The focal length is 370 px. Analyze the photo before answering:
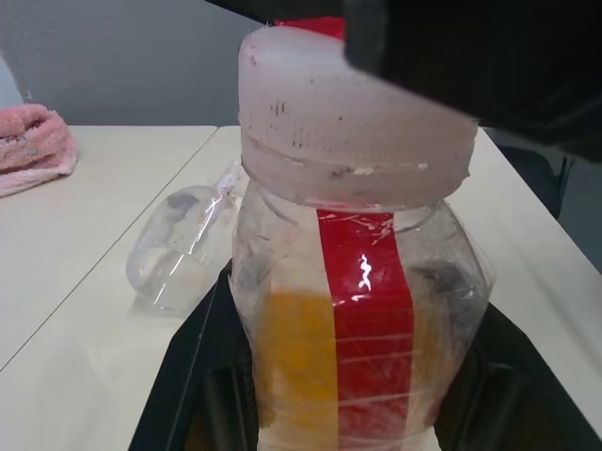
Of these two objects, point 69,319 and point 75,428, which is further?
point 69,319

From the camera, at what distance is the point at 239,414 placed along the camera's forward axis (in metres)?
0.061

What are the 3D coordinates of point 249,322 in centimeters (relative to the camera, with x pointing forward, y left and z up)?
(6.3, 0.9, -1.6)

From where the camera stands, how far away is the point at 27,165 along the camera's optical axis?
1.451 ft

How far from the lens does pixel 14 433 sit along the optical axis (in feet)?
0.637

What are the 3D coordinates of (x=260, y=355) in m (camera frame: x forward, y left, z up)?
(0.062, 0.007, -0.021)

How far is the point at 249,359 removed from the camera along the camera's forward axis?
0.062m

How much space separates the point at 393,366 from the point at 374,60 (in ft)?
0.146

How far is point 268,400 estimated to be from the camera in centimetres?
6.5

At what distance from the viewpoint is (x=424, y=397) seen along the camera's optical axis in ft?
0.205

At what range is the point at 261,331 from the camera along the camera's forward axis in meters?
0.061

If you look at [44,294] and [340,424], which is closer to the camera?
[340,424]

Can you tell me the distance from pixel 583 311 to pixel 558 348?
1.78 inches

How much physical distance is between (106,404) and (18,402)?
5.2 centimetres

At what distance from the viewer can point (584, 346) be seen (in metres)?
0.229

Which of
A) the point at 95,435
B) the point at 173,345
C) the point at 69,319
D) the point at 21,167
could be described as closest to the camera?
the point at 173,345

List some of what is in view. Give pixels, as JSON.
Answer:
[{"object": "bottle", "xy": [353, 283]}, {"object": "glass", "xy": [180, 248]}]
